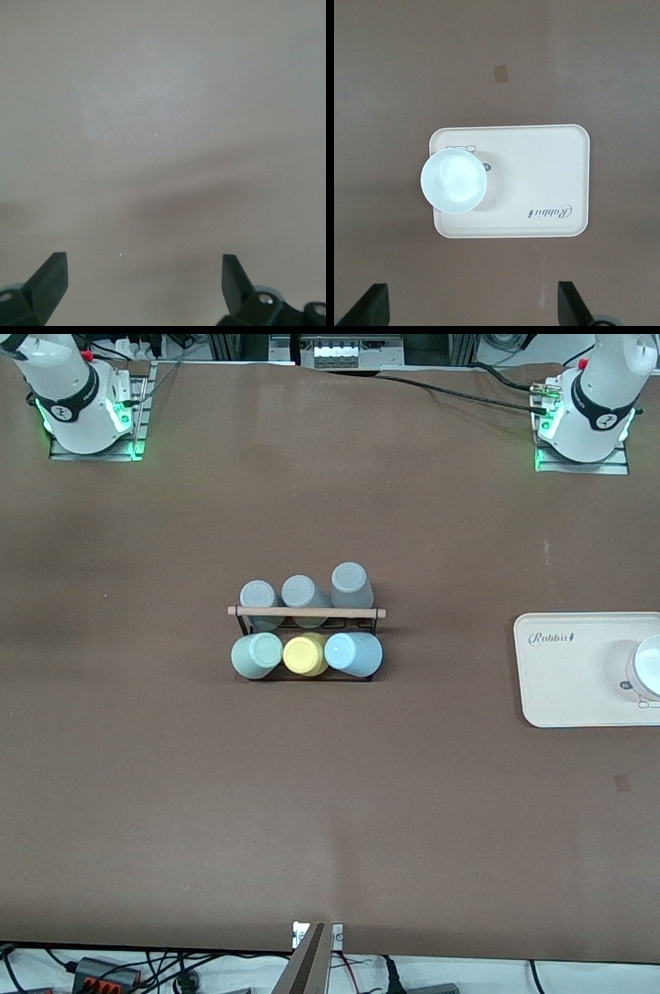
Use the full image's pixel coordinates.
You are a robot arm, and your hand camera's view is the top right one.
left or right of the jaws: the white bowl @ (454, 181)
left

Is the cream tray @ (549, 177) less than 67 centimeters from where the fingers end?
yes

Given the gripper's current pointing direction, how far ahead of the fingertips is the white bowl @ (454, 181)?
0.39 meters

